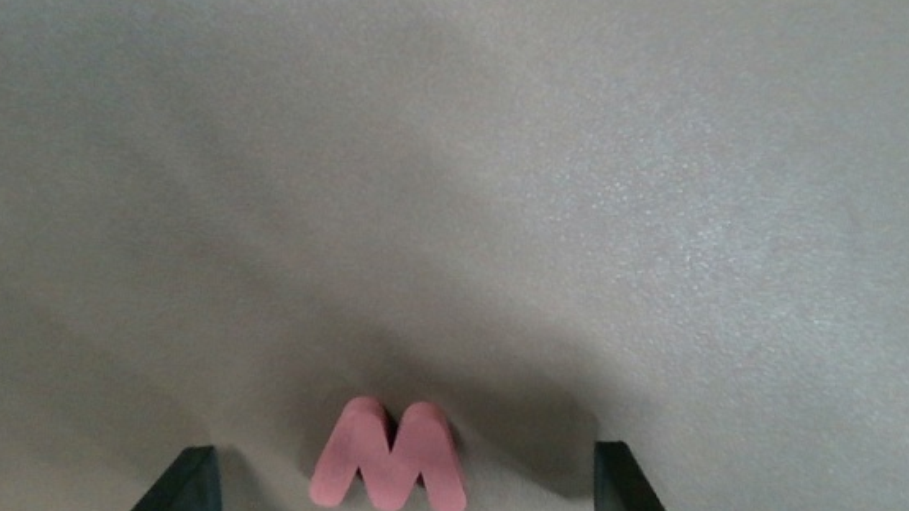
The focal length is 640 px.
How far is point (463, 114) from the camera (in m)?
0.140
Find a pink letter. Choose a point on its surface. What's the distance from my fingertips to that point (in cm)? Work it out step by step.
Where the fingertips would meet: at (408, 452), depth ≈ 16.4 cm
Pink letter: at (422, 452), depth ≈ 14.2 cm
Forward = object depth - fingertip depth = 14.2 - 16.4 = -2.2 cm
Right of the fingertips ≈ 0.5 cm
Down from the fingertips ≈ -0.8 cm
Distance = √(forward² + right² + down²) = √((-2.2)² + 0.5² + (-0.8)²) = 2.4 cm
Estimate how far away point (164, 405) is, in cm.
14.8
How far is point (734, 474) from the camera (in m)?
0.152
